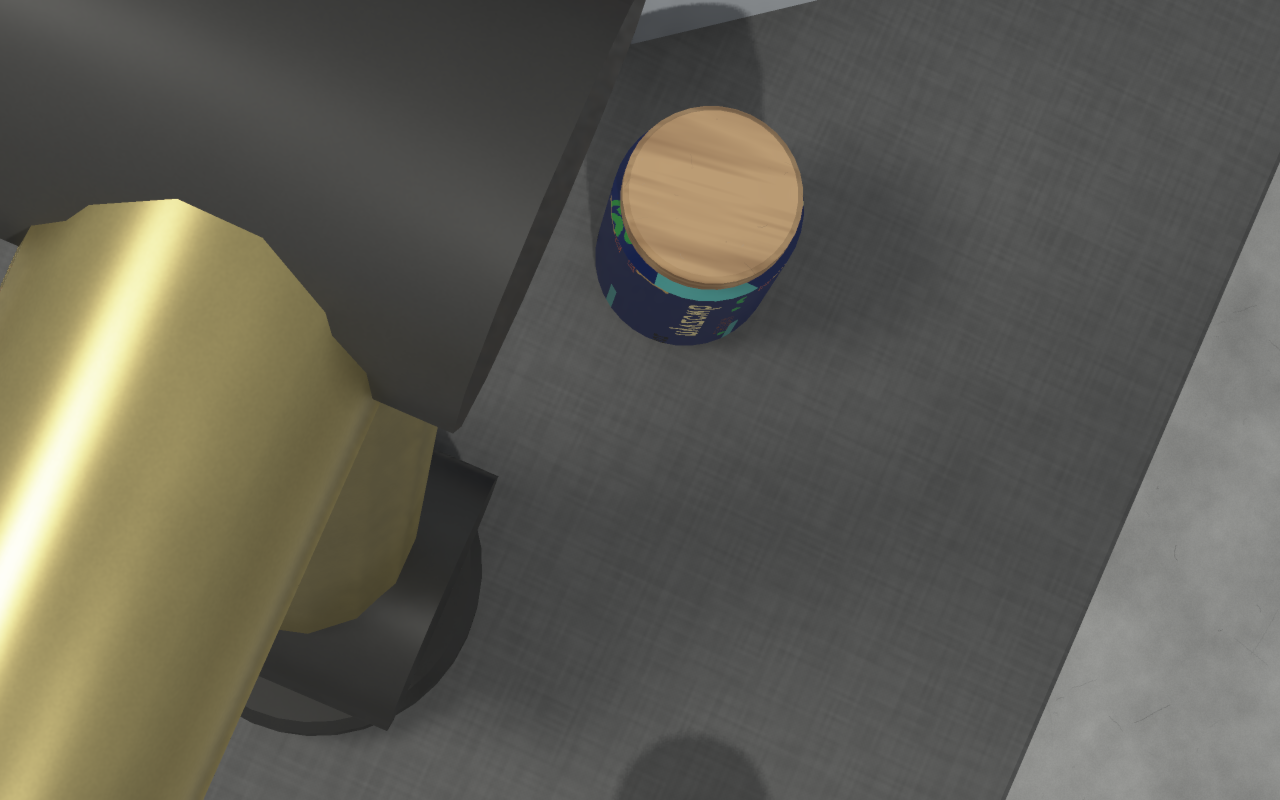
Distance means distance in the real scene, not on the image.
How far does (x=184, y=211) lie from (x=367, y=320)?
1.37 inches

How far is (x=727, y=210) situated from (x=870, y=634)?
0.617 ft

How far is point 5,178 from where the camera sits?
466mm

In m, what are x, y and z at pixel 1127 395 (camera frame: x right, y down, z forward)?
(0.183, -0.002, 1.050)

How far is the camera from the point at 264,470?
1.527ft

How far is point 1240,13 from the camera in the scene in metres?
1.076

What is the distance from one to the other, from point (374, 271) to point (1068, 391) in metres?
0.626

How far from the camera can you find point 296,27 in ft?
1.481

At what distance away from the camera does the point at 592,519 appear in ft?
3.373

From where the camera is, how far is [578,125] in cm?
46.3

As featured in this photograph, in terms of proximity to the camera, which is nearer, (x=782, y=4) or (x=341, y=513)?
(x=341, y=513)

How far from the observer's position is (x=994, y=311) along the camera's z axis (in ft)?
3.449

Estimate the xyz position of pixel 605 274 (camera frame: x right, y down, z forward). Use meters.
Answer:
(-0.012, -0.045, 1.009)

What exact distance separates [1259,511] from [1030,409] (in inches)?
36.03

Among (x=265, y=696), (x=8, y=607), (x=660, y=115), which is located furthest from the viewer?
(x=660, y=115)

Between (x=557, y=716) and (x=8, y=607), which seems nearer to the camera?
(x=8, y=607)

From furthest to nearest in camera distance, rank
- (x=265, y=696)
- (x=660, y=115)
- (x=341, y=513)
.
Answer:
(x=660, y=115)
(x=265, y=696)
(x=341, y=513)

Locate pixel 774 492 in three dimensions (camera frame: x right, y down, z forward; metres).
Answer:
(0.050, 0.034, 1.035)

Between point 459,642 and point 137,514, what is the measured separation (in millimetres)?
535

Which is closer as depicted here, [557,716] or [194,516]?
[194,516]

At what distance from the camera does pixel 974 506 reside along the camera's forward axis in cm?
104.0

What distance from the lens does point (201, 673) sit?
0.468 m

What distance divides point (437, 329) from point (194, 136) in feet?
0.165
